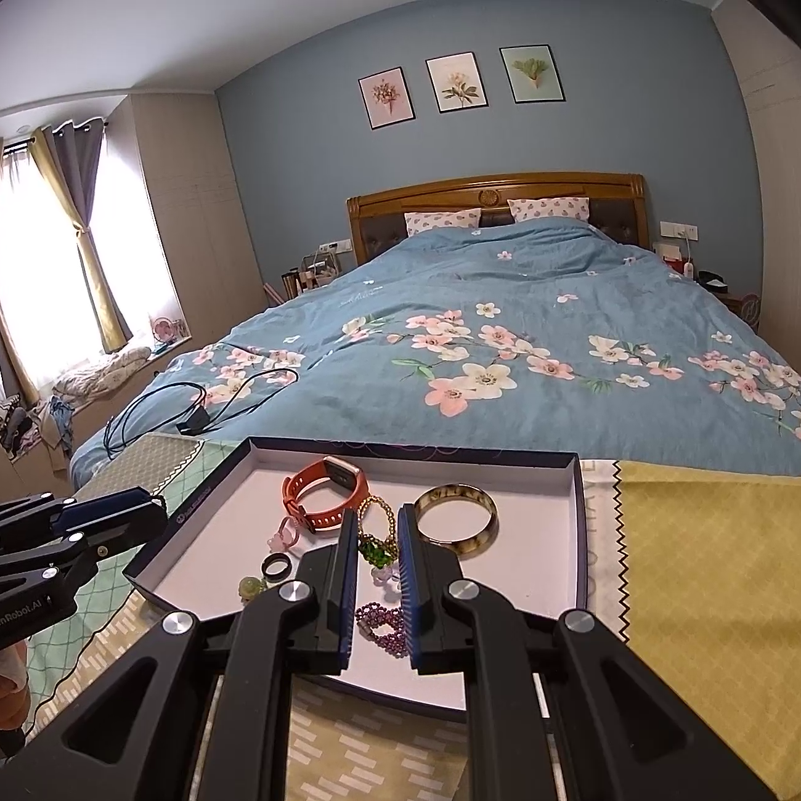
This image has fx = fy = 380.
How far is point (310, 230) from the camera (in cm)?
241.8
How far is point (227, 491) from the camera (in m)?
0.333
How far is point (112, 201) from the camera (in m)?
1.785
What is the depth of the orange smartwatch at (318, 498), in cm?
29.5
